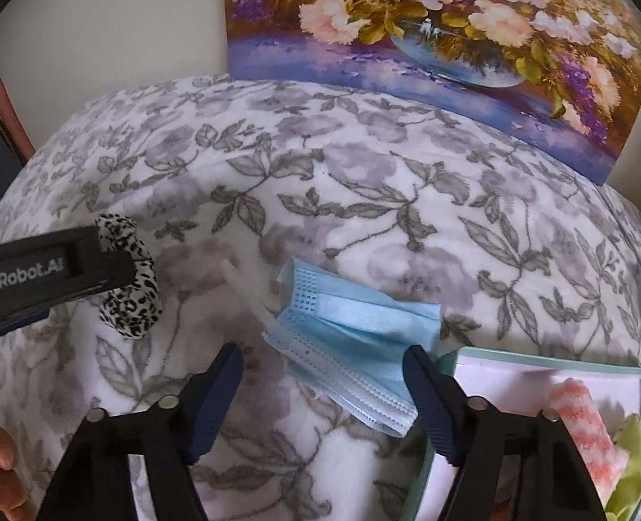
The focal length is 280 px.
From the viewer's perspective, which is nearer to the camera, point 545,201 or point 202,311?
point 202,311

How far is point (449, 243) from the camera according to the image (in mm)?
186

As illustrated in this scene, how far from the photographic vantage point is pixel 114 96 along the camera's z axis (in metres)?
0.386

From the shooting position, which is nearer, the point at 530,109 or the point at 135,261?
the point at 135,261

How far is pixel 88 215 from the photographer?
21.1 cm

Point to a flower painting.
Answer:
[440,33]

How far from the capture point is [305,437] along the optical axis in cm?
12.6

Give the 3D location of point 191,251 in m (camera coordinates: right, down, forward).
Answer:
(-0.094, -0.007, 0.186)

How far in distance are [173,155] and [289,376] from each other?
9.73 inches

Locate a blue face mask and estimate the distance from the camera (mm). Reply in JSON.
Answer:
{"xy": [351, 339], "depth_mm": 127}

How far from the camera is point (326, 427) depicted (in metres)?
0.129

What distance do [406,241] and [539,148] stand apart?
28.7 centimetres

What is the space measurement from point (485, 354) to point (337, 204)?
5.66 inches

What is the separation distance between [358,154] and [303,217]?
0.071 metres

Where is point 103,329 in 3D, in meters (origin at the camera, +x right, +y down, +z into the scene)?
(-0.162, 0.049, 0.154)

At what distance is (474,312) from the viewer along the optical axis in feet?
0.527

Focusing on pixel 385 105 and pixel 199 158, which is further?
pixel 385 105

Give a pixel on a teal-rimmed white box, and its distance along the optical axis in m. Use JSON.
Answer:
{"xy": [539, 361], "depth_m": 0.117}

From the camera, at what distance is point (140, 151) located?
25.9 centimetres

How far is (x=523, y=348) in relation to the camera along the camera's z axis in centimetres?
14.6
